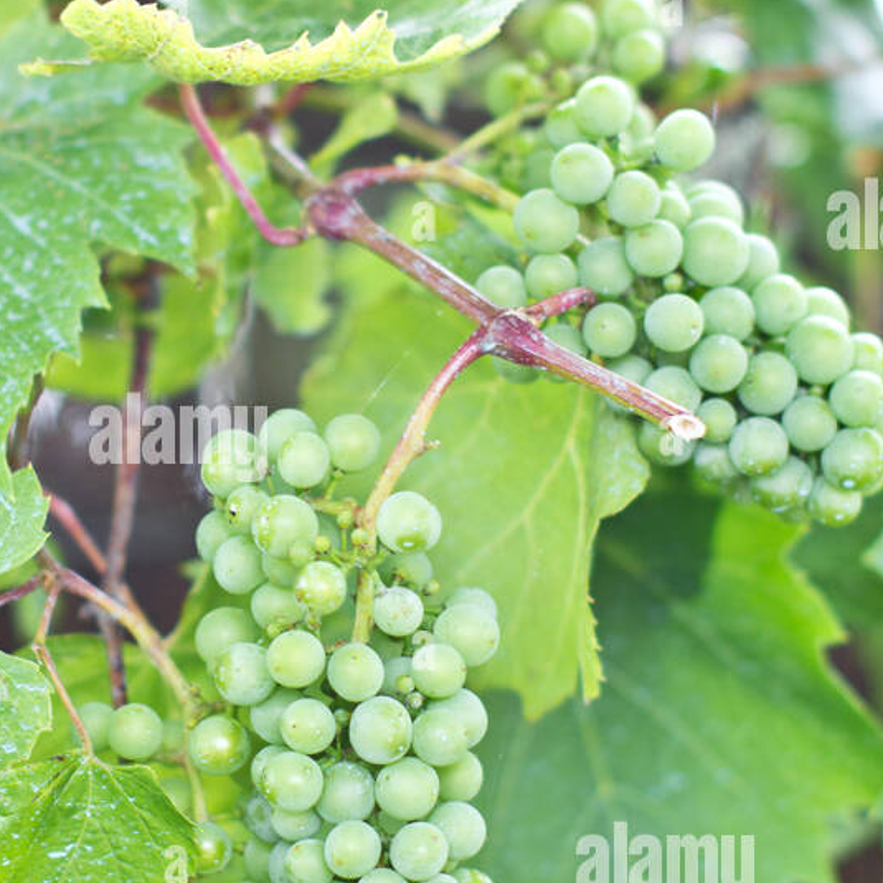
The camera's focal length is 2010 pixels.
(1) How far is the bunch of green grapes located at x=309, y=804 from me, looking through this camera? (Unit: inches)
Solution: approx. 14.2 inches
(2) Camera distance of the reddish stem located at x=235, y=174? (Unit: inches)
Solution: approx. 16.4 inches
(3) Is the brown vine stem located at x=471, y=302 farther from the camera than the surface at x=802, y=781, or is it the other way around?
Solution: the surface at x=802, y=781
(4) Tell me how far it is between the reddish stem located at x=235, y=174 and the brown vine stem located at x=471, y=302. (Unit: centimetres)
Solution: approx. 6.7 centimetres
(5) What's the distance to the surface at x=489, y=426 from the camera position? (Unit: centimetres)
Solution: approx. 43.1 centimetres
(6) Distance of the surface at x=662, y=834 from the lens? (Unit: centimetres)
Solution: approx. 50.3 centimetres
